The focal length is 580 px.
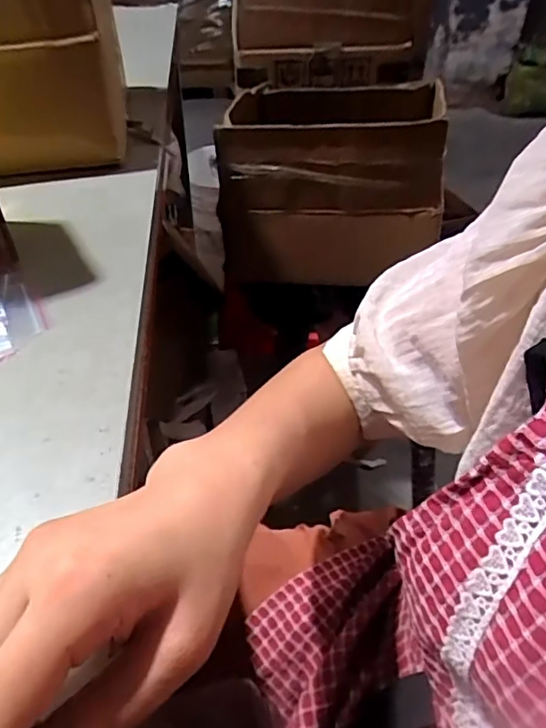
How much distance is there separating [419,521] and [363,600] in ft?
0.541

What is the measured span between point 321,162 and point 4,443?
0.550m

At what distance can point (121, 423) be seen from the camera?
356mm

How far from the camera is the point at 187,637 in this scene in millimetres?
200

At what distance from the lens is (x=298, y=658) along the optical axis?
0.422 metres

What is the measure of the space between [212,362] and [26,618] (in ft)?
4.110

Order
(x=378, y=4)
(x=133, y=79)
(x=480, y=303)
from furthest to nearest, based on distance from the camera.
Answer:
(x=133, y=79), (x=378, y=4), (x=480, y=303)

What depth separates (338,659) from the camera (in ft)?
1.315

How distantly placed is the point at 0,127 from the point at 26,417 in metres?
0.463

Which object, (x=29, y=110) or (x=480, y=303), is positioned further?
(x=29, y=110)

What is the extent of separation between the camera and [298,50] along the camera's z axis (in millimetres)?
904

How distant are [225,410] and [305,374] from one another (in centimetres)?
92.8

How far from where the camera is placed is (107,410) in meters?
0.362

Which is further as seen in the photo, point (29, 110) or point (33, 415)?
point (29, 110)

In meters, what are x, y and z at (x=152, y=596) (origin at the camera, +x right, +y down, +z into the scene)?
(-0.041, 0.078, 0.195)

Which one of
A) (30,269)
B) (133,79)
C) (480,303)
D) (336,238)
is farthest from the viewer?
(133,79)

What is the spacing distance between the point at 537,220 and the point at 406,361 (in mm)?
123

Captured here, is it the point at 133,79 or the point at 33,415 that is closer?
the point at 33,415

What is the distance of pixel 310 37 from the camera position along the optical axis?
902 millimetres

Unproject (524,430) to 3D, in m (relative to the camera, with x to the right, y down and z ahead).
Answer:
(0.107, 0.028, 0.245)

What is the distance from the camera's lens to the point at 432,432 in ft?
1.126

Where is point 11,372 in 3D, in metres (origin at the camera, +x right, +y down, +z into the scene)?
(-0.178, 0.006, 0.391)

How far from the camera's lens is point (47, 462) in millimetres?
337
